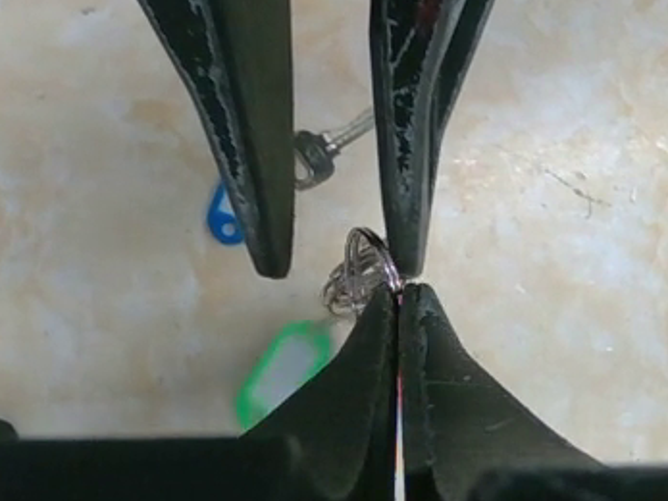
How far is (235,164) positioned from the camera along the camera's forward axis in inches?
5.69

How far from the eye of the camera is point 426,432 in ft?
0.28

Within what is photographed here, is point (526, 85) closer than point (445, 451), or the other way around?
point (445, 451)

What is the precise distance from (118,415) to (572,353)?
0.18m

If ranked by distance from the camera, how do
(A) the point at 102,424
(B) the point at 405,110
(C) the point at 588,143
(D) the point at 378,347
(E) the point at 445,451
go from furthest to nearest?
(C) the point at 588,143 > (A) the point at 102,424 > (B) the point at 405,110 > (D) the point at 378,347 > (E) the point at 445,451

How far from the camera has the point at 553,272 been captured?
1.144ft

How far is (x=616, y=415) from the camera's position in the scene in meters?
0.34

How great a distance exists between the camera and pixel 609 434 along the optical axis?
0.33m

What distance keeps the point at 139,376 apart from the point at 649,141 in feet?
0.79

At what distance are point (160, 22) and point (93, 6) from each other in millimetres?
268

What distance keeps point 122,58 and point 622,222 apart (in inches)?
9.08

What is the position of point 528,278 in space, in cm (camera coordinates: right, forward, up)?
(8.3, 34.8, -1.2)

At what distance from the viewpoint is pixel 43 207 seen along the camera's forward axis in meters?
0.35

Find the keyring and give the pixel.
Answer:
[360,264]

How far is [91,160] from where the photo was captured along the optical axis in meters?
0.36

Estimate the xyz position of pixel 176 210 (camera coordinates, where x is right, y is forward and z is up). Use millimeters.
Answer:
(-65, 354, 17)

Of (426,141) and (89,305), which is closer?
(426,141)

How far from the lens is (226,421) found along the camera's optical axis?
336 mm
